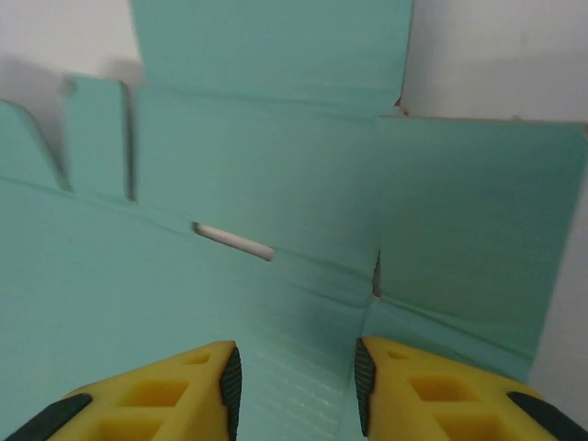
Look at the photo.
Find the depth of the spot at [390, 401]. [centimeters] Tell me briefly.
It's 6.4 cm away.

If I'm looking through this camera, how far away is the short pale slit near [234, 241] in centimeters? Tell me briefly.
Roughly 12.1 cm from the viewpoint.

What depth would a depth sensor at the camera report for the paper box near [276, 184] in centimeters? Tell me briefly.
It's 10.8 cm away.

